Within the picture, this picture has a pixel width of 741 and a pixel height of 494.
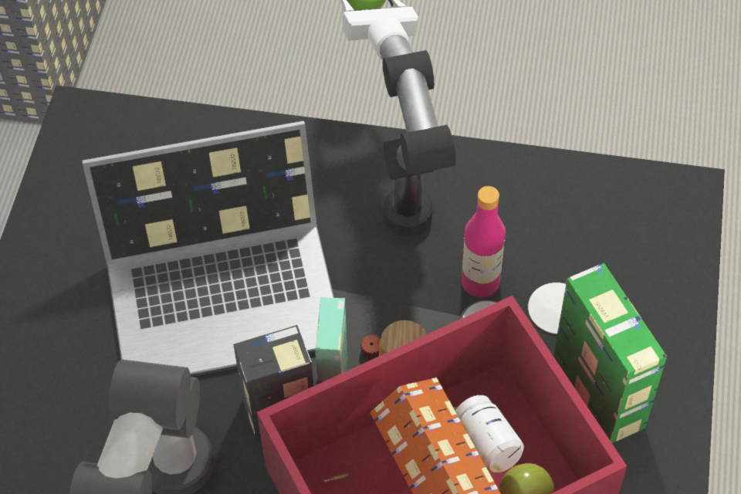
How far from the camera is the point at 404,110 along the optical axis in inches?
86.83

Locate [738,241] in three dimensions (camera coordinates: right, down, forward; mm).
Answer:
(813, -11, 3405)

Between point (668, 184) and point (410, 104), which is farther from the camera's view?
point (668, 184)

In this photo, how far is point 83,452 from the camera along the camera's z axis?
2.246m

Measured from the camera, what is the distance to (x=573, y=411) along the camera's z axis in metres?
2.109

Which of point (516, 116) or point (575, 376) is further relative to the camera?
point (516, 116)

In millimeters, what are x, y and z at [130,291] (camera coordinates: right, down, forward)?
(-372, 69, 2385)

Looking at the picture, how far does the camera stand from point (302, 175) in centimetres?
237.5

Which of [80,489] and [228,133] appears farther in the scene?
[228,133]

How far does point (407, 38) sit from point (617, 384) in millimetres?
617

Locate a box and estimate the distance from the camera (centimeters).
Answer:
(331,339), 214.9 centimeters

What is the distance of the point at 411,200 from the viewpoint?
239.3 centimetres

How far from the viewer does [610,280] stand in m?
2.148

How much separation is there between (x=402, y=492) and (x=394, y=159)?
0.493 m

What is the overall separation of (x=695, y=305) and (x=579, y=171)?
11.89 inches

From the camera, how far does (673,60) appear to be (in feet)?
12.125

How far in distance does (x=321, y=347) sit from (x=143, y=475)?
31.9 centimetres

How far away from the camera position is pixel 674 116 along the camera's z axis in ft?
11.818
